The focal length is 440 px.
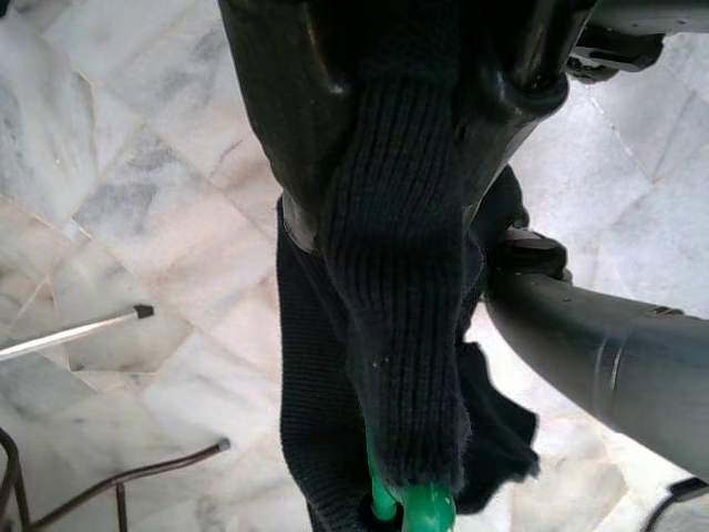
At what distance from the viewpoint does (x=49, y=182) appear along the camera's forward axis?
0.817m

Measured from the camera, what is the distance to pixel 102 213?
830mm

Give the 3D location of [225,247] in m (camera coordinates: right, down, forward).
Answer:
(-0.252, -0.050, 0.840)

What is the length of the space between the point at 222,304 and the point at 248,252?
0.127 m

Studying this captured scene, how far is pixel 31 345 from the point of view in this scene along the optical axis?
75.8 centimetres

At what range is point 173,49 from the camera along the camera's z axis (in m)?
0.728

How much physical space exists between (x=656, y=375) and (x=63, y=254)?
97.9 centimetres

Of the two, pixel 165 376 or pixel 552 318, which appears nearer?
pixel 552 318

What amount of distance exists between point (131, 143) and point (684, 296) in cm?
105.1

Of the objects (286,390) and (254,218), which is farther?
(254,218)

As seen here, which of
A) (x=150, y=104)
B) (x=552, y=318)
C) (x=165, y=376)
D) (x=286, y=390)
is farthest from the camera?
(x=165, y=376)

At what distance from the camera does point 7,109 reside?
77.9cm

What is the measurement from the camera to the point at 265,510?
1063 millimetres

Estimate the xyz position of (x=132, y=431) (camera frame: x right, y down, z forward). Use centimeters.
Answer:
(-51.7, 36.4, 99.8)

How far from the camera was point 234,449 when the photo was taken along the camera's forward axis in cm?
99.9

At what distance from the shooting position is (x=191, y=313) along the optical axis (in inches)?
35.06

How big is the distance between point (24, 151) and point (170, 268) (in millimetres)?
335

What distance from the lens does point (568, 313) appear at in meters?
0.301

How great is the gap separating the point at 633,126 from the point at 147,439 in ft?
3.818

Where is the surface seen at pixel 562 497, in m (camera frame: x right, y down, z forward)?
(0.455, 0.495, 0.961)

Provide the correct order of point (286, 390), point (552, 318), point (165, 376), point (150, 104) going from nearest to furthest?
1. point (286, 390)
2. point (552, 318)
3. point (150, 104)
4. point (165, 376)

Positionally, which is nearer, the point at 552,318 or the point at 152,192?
the point at 552,318

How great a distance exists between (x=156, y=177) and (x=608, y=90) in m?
0.789
